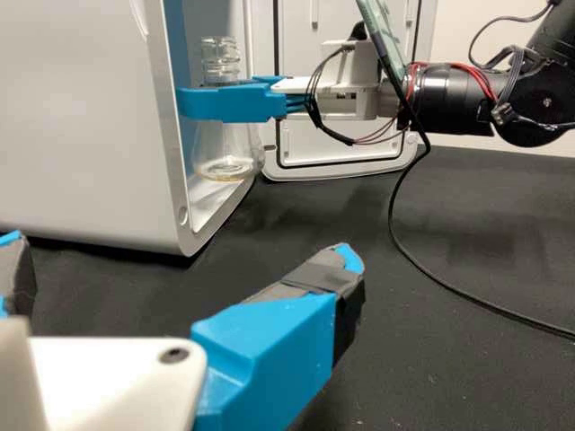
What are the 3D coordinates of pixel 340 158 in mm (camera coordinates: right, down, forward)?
(87, -94, 642)

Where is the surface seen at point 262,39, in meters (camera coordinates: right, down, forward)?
(-0.031, -0.239, 0.544)

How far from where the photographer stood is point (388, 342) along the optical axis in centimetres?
31.4

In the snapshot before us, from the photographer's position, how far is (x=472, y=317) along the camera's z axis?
0.34 m

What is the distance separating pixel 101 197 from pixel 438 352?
1.066 feet

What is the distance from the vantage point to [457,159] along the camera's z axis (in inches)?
28.22

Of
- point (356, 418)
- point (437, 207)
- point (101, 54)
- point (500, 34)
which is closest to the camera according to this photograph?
point (356, 418)

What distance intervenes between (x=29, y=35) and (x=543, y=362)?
1.532 feet

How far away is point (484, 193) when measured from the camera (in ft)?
1.88

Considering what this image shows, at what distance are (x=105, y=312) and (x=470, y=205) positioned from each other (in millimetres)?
455

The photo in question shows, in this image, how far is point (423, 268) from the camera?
0.40 metres

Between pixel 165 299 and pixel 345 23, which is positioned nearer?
pixel 165 299

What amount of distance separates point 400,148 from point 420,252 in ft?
0.91

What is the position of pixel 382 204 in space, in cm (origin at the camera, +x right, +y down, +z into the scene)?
(13.3, -1.7, 55.2)

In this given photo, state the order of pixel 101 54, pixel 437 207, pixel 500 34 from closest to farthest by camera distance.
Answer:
pixel 101 54 → pixel 437 207 → pixel 500 34

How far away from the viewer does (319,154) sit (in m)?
0.64

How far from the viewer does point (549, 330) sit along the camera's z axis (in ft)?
1.06

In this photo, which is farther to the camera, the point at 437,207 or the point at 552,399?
the point at 437,207

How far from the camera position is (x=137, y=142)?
350 millimetres

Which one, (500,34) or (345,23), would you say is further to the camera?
(500,34)

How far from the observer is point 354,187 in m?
0.61

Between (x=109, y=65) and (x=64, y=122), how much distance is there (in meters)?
0.07

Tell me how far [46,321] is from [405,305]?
0.31 metres
